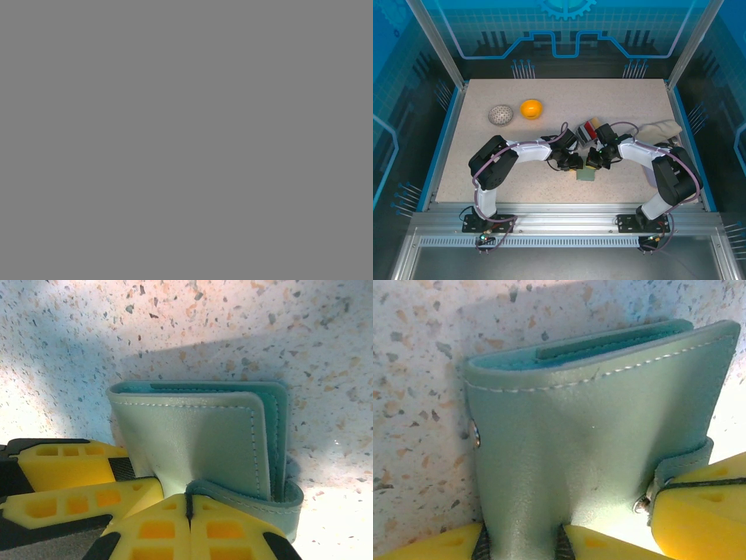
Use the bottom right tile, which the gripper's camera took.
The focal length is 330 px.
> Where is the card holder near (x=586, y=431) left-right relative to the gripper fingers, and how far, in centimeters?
1.4 to the right
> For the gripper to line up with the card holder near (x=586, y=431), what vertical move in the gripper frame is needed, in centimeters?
3.7 up
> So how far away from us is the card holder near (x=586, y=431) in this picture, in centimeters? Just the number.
7.5
